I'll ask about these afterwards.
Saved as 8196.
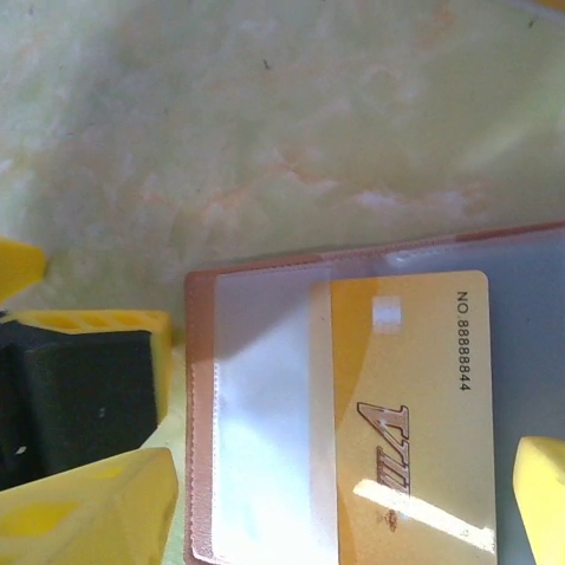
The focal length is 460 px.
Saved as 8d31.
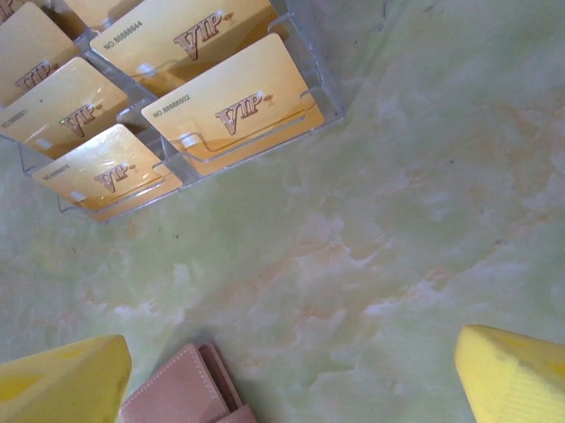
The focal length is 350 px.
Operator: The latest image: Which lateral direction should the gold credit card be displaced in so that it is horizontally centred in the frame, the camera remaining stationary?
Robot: right
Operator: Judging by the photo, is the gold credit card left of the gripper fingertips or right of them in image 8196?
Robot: right
